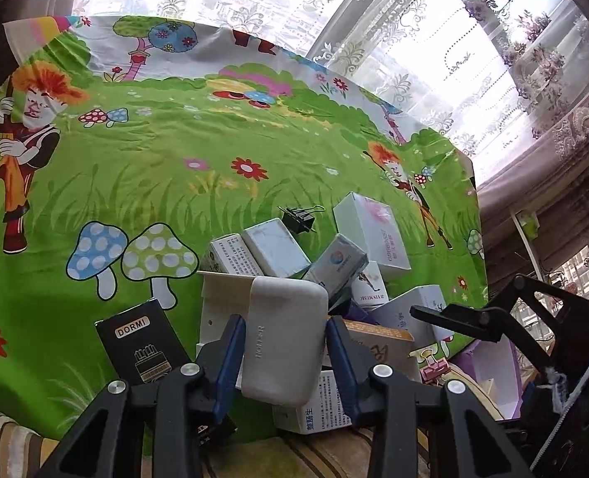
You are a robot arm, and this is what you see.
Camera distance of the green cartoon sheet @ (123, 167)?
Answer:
19.0 cm.
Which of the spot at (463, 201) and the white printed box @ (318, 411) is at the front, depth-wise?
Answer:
The white printed box @ (318, 411).
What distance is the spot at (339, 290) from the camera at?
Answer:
16.5 cm.
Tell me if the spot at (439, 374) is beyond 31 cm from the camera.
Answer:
No.
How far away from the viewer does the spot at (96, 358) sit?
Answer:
10.9 cm.
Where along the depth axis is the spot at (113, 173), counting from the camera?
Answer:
18.2 cm.
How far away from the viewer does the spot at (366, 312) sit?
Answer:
18.3 cm.
